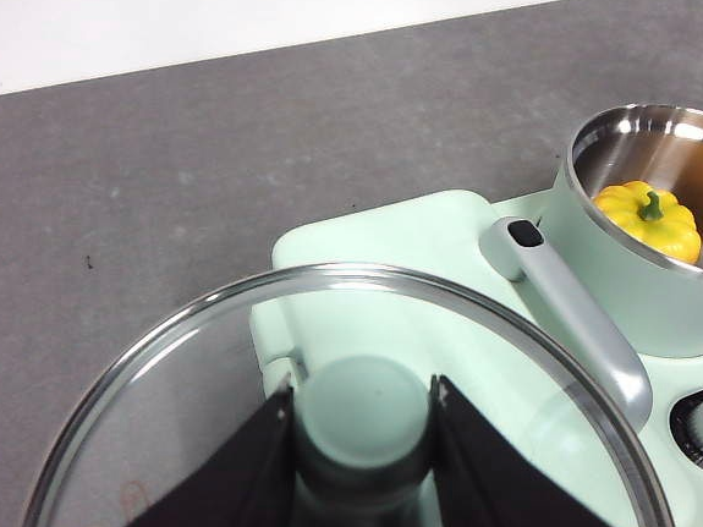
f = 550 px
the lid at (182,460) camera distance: 0.16 meters
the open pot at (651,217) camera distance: 0.37 meters
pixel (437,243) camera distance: 0.38 meters
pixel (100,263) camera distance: 0.47 meters
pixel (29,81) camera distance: 0.62 meters
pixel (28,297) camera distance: 0.45 meters
